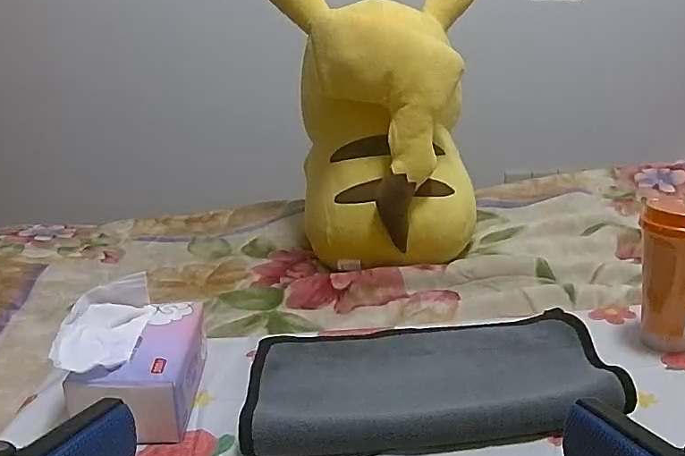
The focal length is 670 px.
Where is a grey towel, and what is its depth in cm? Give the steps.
Location: (350, 396)
Edge pixels: (245, 404), (618, 367)
Size in the image = √((618 − 245)² + (404 − 367)²) = 375 px
True size ≈ 30.4 cm
Depth = focal length × true size / size in the image = 670 × 30.4 / 375 = 54.3 cm
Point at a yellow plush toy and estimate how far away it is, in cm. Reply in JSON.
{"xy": [390, 186], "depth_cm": 82.1}
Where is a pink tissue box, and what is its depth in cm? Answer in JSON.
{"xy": [156, 384], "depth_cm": 47.4}
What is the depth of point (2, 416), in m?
0.539
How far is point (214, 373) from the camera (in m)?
0.599
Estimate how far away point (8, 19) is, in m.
1.657
